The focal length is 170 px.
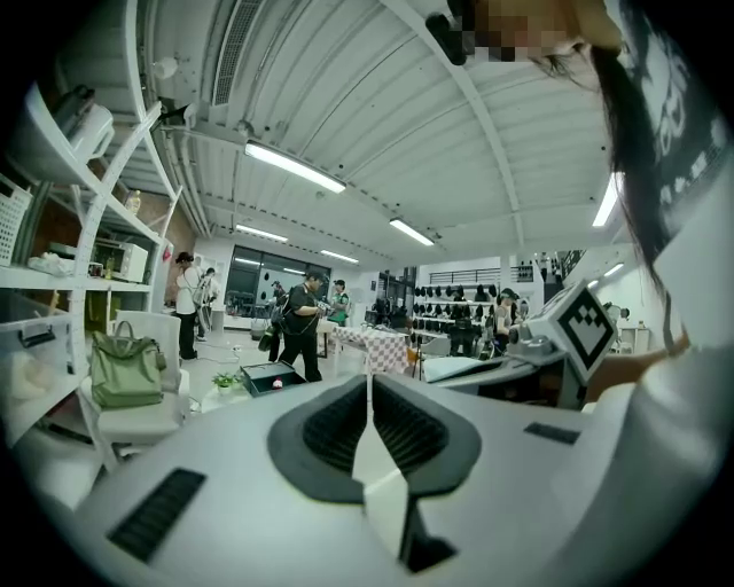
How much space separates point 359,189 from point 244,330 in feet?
15.060

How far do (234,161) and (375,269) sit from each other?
4062 mm

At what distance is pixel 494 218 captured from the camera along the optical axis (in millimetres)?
2396

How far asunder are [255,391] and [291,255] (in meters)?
4.831

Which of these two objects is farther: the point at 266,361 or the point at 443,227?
the point at 443,227

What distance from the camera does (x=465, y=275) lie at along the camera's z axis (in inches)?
173.39

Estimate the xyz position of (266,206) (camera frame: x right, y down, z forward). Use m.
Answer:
(-2.061, -1.725, 3.022)

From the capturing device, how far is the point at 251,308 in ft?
14.280

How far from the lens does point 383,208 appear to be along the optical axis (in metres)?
2.802

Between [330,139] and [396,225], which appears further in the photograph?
[396,225]

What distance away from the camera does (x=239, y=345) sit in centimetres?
293.5

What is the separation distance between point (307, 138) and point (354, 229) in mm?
2393

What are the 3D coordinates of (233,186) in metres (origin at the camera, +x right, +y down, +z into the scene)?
(-2.329, -1.826, 2.270)

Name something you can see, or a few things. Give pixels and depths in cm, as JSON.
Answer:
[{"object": "bottle", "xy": [278, 385], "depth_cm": 66.0}]

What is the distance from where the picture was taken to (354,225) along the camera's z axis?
3.675 metres

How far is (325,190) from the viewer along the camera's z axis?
2.532 metres

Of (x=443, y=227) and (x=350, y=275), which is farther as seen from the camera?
(x=350, y=275)

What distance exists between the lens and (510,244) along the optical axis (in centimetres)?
323.8
